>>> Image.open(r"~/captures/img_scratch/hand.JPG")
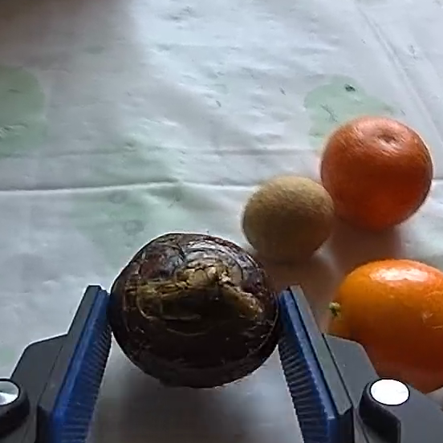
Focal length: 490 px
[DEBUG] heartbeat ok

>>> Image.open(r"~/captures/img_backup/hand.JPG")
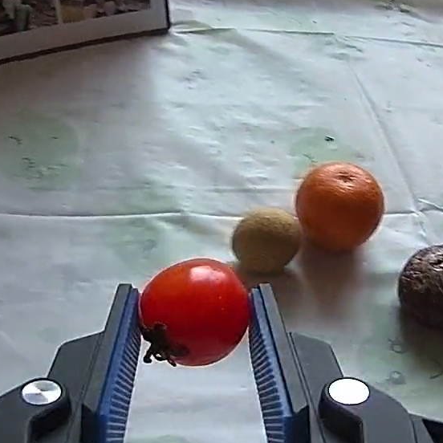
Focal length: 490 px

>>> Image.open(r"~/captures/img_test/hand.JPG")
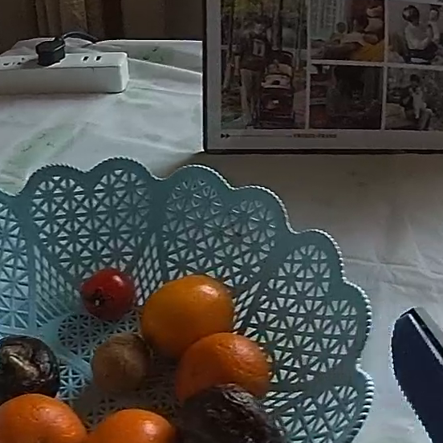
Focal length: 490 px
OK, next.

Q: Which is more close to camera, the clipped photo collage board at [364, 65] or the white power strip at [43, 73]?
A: The clipped photo collage board.
